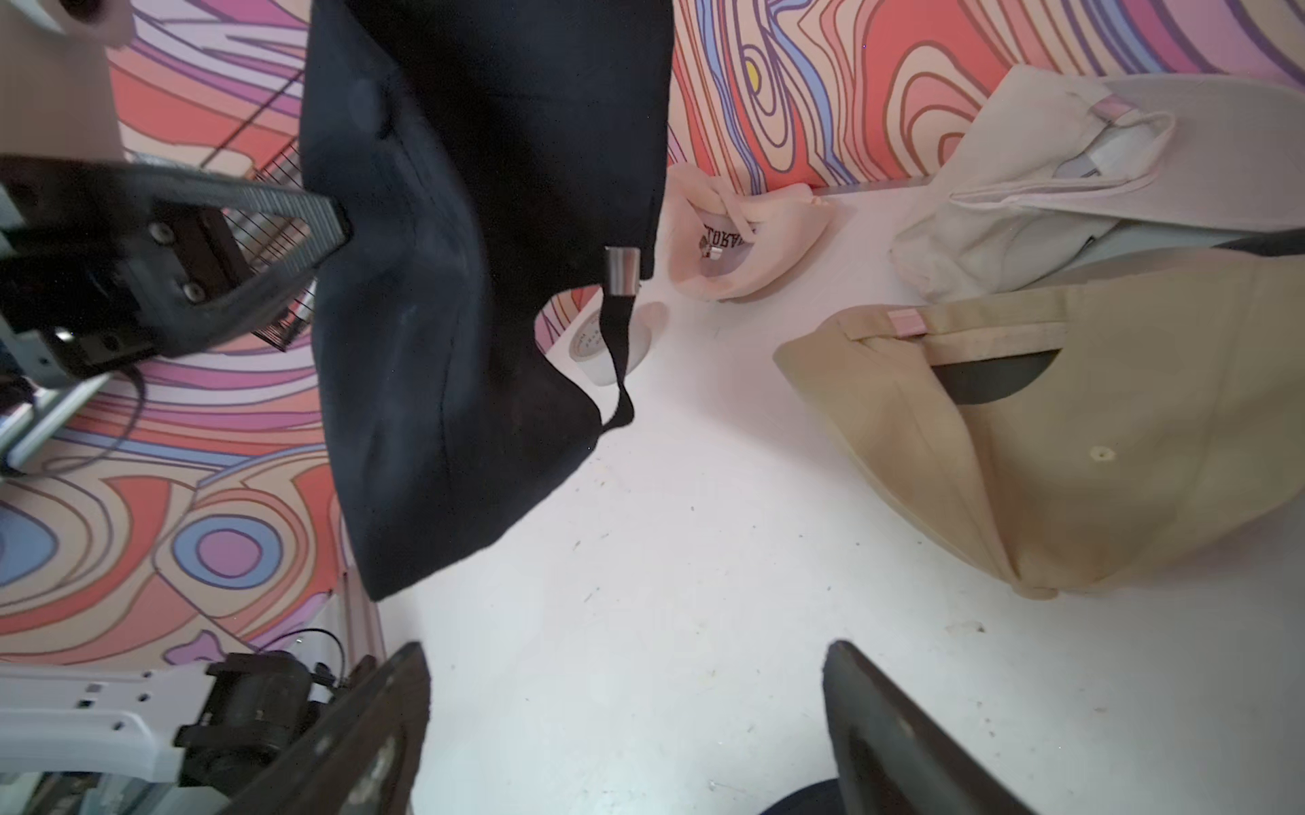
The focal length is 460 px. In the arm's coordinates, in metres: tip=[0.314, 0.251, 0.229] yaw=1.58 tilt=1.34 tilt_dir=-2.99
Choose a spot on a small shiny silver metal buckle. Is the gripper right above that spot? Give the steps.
Small shiny silver metal buckle: at (621, 271)
Going straight down, the gripper lands: below the picture
Error right in the picture: about 0.002 m
Error up in the picture: about 0.139 m
Picture right, in the arm's axes = (cos(yaw), sin(yaw)) = (cos(1.58), sin(1.58)) = (-0.009, 1.000)
Picture up, in the arm's axes = (-sin(yaw), cos(yaw)) = (-1.000, -0.009)
Move = error right * picture right + error up * picture up = 0.002 * (-0.009, 1.000) + 0.139 * (-1.000, -0.009) = (-0.139, 0.001) m
Goal = tip + move = (0.314, 0.251) + (-0.139, 0.001) = (0.175, 0.252) m
Distance to move = sqrt((-0.139)^2 + 0.001^2) = 0.139 m
Lined up (within 0.02 m)? 0.139 >= 0.02, so no
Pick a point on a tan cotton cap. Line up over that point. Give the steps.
Tan cotton cap: at (1024, 451)
Going straight down, the gripper lands: below the picture
Error right in the picture: about 0.137 m
Error up in the picture: about 0.131 m
Picture right, in the arm's axes = (cos(yaw), sin(yaw)) = (cos(1.58), sin(1.58)) = (-0.009, 1.000)
Picture up, in the arm's axes = (-sin(yaw), cos(yaw)) = (-1.000, -0.009)
Move = error right * picture right + error up * picture up = 0.137 * (-0.009, 1.000) + 0.131 * (-1.000, -0.009) = (-0.132, 0.136) m
Goal = tip + move = (0.314, 0.251) + (-0.132, 0.136) = (0.182, 0.387) m
Distance to move = sqrt((-0.132)^2 + 0.136^2) = 0.190 m
Already lined up (within 0.02 m)? 0.190 >= 0.02, so no
